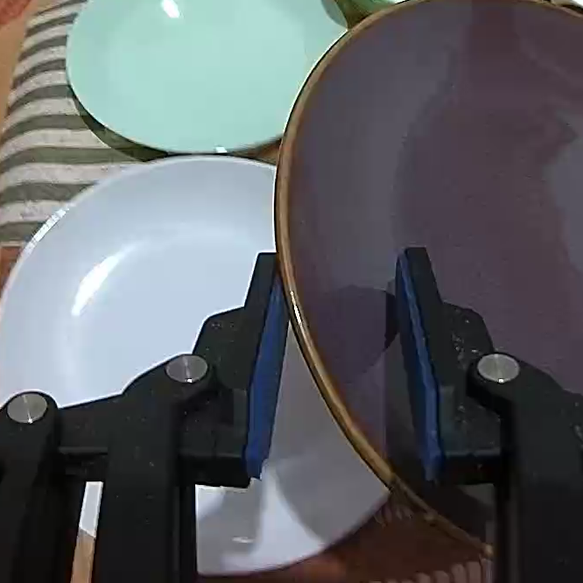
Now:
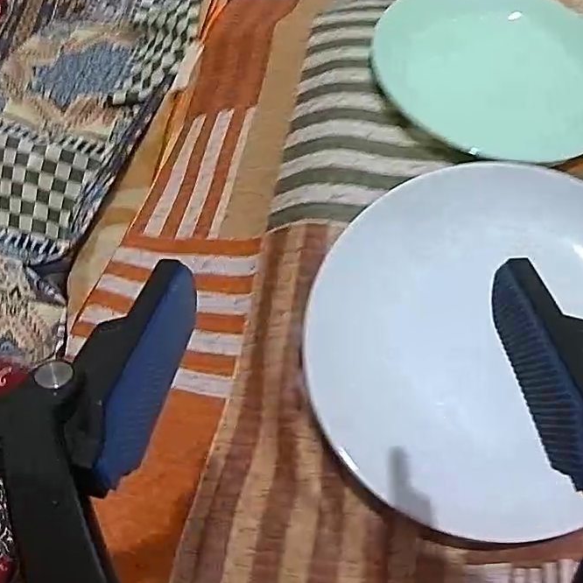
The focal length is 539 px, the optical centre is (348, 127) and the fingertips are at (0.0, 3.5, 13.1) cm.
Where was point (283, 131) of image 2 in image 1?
out of view
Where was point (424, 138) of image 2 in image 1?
[114, 139]
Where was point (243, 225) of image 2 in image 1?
out of view
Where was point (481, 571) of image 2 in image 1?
out of view
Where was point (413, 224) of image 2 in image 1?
[91, 237]
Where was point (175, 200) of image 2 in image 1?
out of view
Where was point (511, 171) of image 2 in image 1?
[195, 165]
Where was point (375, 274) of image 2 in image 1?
[58, 291]
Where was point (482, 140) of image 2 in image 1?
[173, 133]
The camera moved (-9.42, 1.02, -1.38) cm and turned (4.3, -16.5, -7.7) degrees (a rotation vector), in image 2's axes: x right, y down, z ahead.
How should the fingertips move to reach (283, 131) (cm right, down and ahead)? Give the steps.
Same point in image 1: out of view, so can't triangulate
Estimated depth ~ 36.1 cm
Right of the camera = (x - centre x) * depth / focal length = (283 - 348) * 36.1 / 539 = -4.4 cm
Down from the camera = (y - centre y) * depth / focal length = (131 - 127) * 36.1 / 539 = 0.3 cm
From the fingertips = (right, down, depth) - fingertips = (-4.4, 0.3, 36.1) - (0.0, 3.5, 13.1) = (-4.4, -3.2, 23.0) cm
Is that point where the fingertips would close? no
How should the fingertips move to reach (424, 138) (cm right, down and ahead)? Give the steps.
Same point in image 1: (114, 139)
Lens distortion: too large to triangulate
Estimated depth ~ 33.3 cm
Right of the camera = (x - centre x) * depth / focal length = (424 - 348) * 33.3 / 539 = 4.7 cm
Down from the camera = (y - centre y) * depth / focal length = (138 - 127) * 33.3 / 539 = 0.7 cm
From the fingertips = (right, down, depth) - fingertips = (4.7, 0.7, 33.3) - (0.0, 3.5, 13.1) = (4.7, -2.8, 20.2) cm
Is that point where the fingertips would close? no
